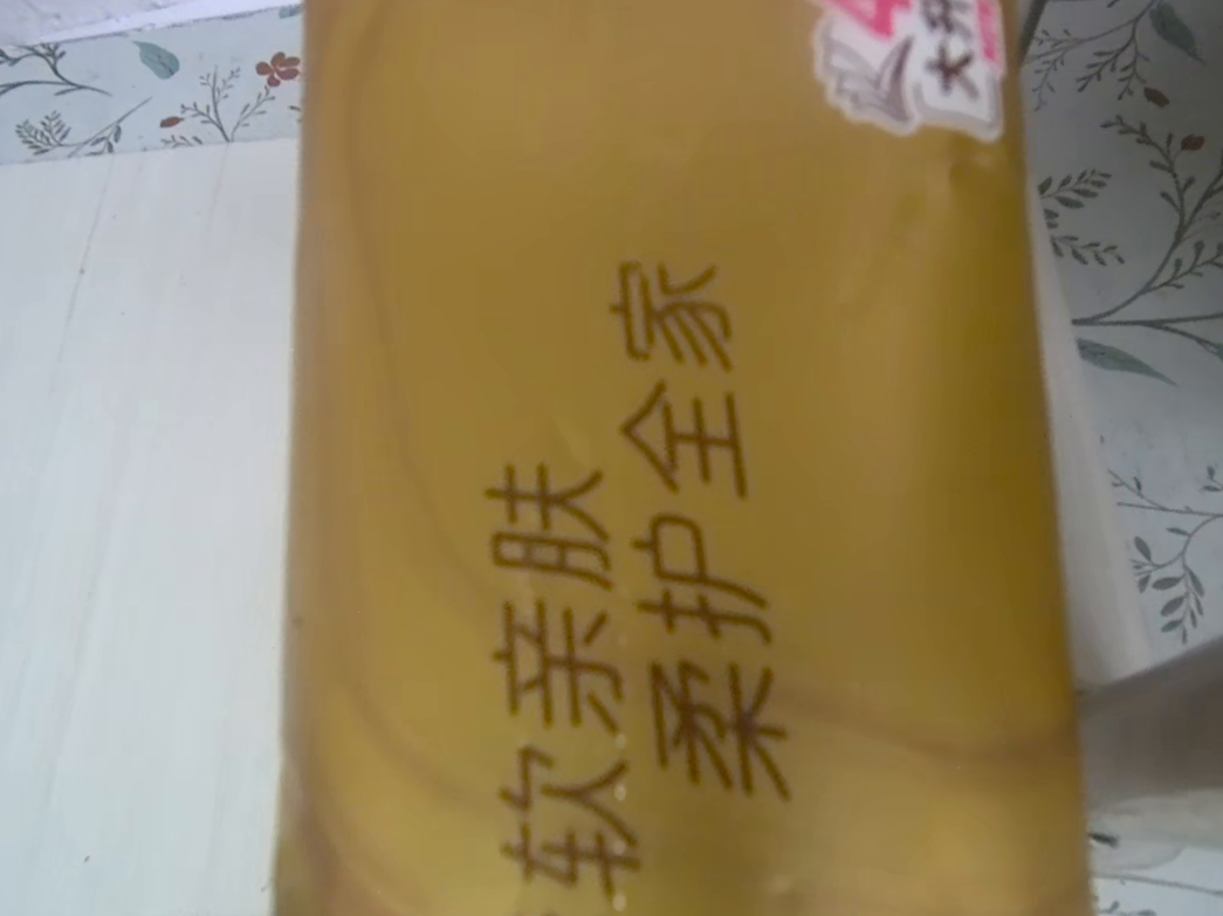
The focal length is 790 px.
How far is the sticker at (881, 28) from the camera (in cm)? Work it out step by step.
True span ≈ 1.9 cm
Edges: (815, 35), (1001, 16)
Span in pixels = √((1001 - 815)² + (35 - 16)²) = 187 px
Depth = focal length · true span / span in pixels = 790 · 1.9 / 187 = 8.0 cm
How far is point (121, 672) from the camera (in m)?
0.184
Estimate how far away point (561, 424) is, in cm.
6.8
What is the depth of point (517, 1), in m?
0.079
